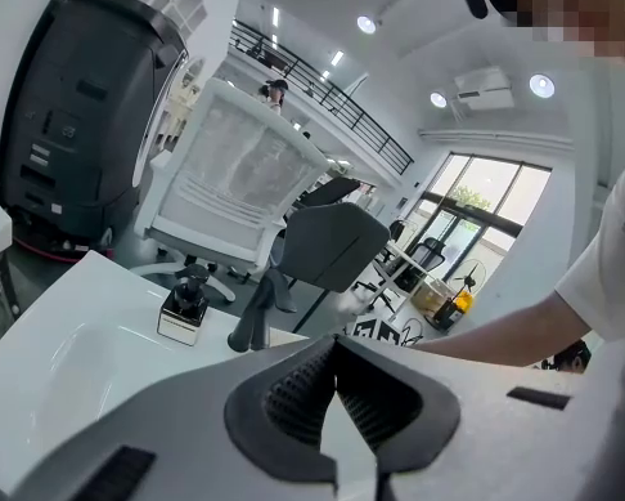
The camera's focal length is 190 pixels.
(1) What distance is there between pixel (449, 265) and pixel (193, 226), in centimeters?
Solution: Approx. 472.8cm.
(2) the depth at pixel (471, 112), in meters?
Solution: Approx. 3.480m.
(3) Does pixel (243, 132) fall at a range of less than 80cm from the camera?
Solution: Yes.
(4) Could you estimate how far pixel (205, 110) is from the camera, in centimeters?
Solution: Approx. 41.0cm.
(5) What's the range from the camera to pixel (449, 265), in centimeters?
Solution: Approx. 377.2cm.
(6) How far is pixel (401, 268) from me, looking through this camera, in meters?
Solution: Approx. 1.638m.
